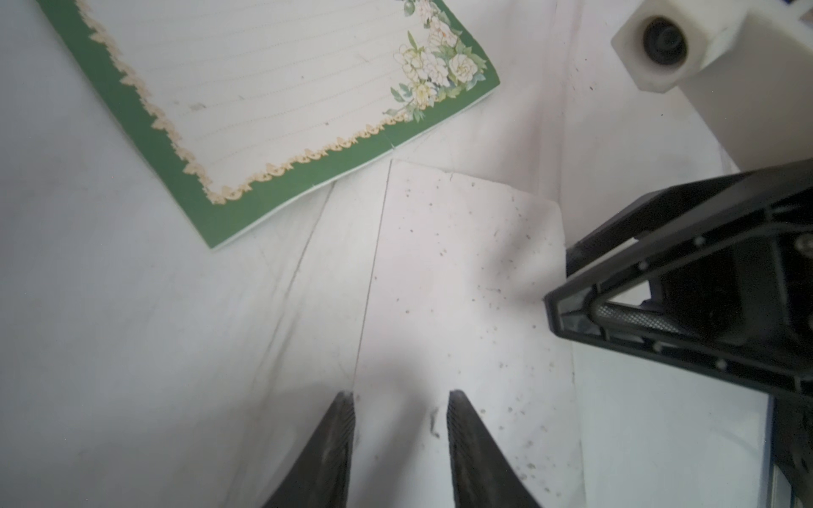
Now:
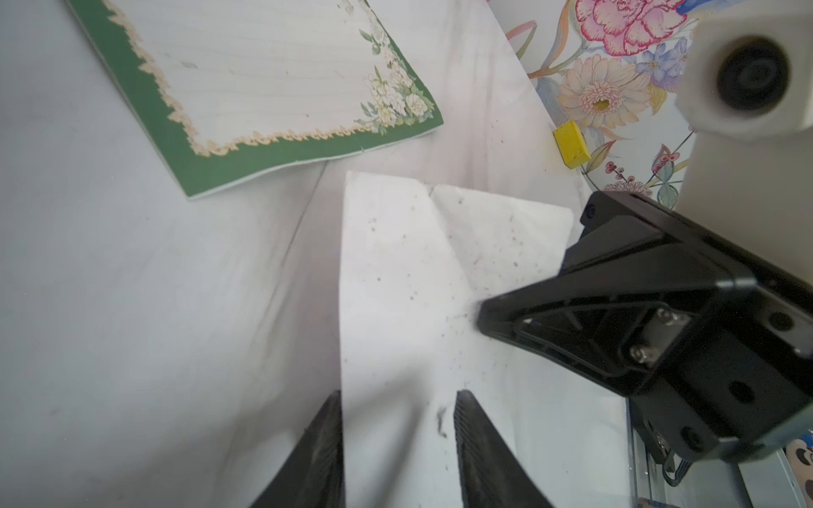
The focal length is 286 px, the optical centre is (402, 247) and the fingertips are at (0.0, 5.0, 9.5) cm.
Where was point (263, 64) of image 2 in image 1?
[277, 77]
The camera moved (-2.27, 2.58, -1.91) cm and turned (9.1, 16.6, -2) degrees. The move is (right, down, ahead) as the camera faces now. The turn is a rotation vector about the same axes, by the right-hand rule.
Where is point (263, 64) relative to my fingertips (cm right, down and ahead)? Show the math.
Same point in image 1: (277, 77)
Lens distortion: small
With the camera's turn undone = (277, 77) rotated by (-9.1, -16.6, 2) degrees = (184, 104)
Parallax in x = 184 − 263 = -79 px
Pixels from centre = 184 − 402 = -218 px
Depth = (focal length × move right − pixels from centre × move ahead) / parallax = (286 × (-2.27) − (-218) × (-1.91)) / (-79) = (-649.22 − 416.38) / (-79) = -1065.6 / (-79) = 13.5 cm
Right of the camera ≈ -6.5 cm
Down from the camera ≈ -8.2 cm
Offset = (right, down, depth) − fingertips = (-6.5, -8.2, 13.5) − (0.0, 5.0, 9.5) = (-6.5, -13.2, 4.0) cm
Between the fingers? no
